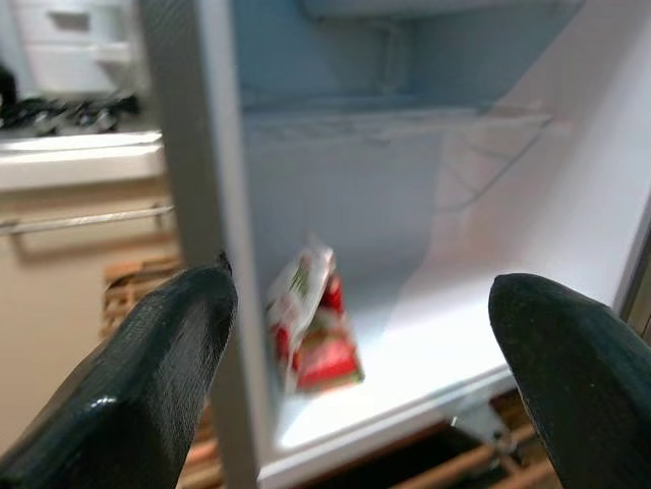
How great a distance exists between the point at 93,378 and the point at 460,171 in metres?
0.50

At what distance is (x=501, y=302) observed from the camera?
9.6 cm

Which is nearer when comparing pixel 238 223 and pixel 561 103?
pixel 238 223

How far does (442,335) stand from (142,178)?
0.45 metres

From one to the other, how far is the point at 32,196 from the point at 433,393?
0.55 m

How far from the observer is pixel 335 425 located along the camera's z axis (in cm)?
30.7

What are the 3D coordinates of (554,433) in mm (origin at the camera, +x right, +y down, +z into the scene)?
(43, 36, 78)

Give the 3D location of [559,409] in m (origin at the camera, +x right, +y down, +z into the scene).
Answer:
(0.042, 0.030, 0.075)

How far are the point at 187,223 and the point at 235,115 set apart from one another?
2.02 inches

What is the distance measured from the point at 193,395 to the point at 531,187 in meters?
0.46

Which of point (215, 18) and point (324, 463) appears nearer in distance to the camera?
point (215, 18)

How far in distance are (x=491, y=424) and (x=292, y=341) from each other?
0.601 ft

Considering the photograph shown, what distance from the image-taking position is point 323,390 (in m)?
0.33

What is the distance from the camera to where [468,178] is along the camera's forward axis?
1.689 feet

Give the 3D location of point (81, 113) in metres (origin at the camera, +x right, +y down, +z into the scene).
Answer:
(-0.380, -0.201, 0.633)

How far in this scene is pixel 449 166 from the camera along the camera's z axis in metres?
0.50

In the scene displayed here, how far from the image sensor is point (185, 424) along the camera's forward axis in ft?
0.24

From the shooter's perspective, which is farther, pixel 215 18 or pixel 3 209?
pixel 3 209

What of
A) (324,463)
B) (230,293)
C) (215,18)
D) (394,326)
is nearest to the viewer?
(230,293)

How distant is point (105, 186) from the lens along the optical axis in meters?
0.57

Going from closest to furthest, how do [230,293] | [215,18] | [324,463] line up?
[230,293], [215,18], [324,463]

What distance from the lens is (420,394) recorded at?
33.4cm

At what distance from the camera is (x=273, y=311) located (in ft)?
1.14
